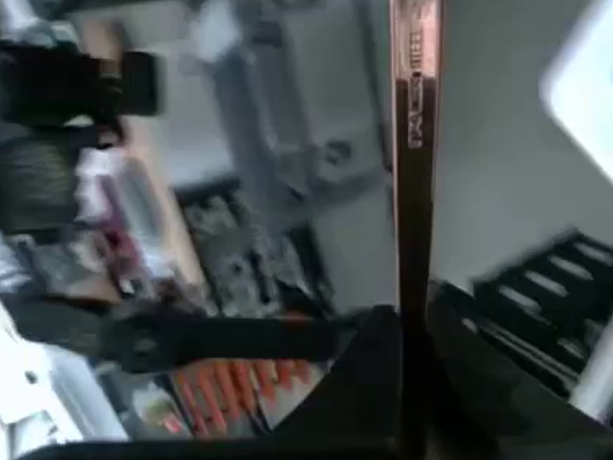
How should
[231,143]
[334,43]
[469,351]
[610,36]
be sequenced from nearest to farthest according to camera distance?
[469,351] → [610,36] → [231,143] → [334,43]

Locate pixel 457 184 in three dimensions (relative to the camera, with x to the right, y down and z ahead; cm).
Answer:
(55.2, -16.5, 187.2)

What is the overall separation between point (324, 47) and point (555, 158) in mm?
1153

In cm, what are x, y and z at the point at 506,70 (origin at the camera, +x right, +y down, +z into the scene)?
(57.7, -45.9, 147.0)

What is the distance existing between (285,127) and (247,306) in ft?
5.634

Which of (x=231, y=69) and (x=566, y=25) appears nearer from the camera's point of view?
(x=566, y=25)

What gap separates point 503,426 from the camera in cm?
5.9

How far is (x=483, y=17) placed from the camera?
4.839 feet

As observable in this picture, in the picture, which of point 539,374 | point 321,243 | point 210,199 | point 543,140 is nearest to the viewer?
point 539,374

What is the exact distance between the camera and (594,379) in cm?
40.5

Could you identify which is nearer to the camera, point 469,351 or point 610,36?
point 469,351

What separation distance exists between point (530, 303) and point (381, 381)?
0.540m

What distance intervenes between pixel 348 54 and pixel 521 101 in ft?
2.834

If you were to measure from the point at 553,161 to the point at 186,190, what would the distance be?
1.708 m

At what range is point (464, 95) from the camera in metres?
1.673

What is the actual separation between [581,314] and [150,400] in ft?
10.742

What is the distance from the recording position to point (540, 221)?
1565 mm

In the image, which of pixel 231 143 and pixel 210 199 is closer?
pixel 231 143

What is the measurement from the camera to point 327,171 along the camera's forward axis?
251.7 cm

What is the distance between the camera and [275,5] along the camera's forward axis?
4.861 feet

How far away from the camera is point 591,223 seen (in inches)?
54.75

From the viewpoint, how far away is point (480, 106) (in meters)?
1.622

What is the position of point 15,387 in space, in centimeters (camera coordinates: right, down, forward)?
(-170.2, 93.0, 324.2)
